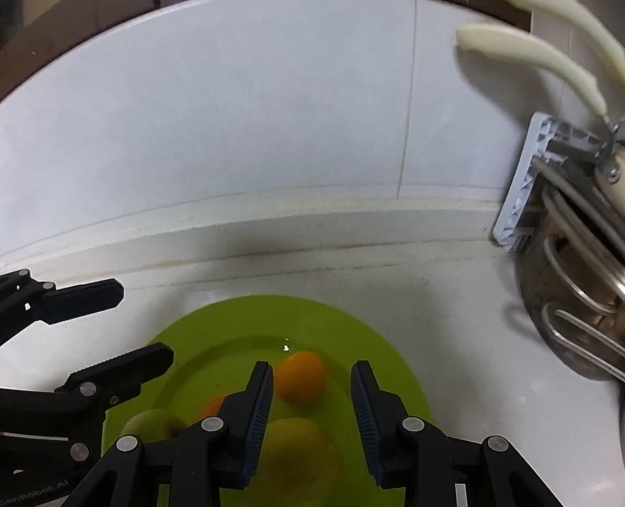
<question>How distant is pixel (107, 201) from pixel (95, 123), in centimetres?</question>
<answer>8.4 centimetres</answer>
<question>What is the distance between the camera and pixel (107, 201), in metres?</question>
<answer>0.240 metres</answer>
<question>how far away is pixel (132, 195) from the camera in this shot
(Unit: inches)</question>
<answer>9.5 inches</answer>
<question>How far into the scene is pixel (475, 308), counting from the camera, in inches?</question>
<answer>9.2 inches</answer>
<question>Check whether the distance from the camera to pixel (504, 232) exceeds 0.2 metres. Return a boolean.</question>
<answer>true</answer>
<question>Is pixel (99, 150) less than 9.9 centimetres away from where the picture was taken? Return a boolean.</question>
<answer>false</answer>
